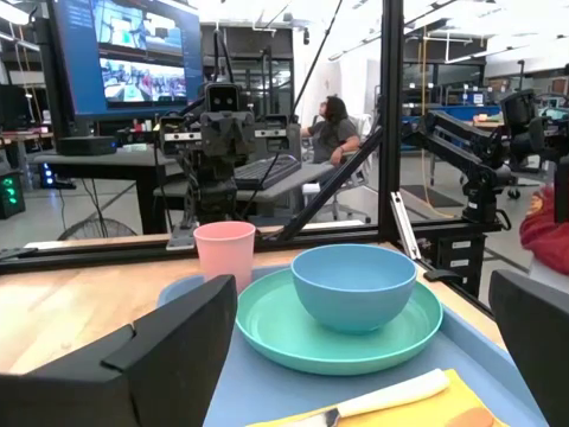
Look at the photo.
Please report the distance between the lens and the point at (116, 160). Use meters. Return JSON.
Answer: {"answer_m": 1.175}
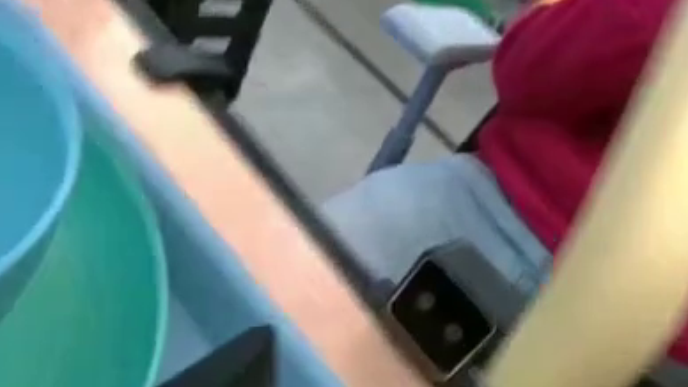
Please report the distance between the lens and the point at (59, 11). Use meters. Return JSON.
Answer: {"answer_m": 0.356}
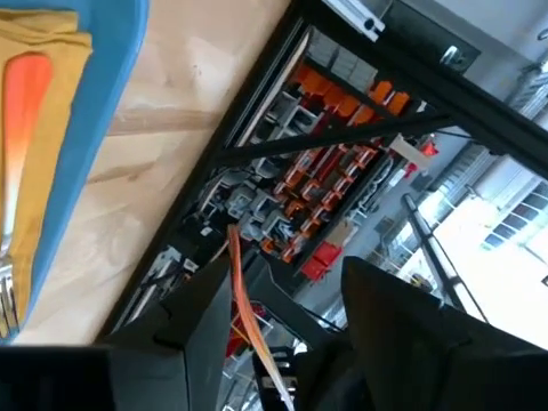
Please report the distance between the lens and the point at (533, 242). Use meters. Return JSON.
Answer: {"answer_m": 3.282}
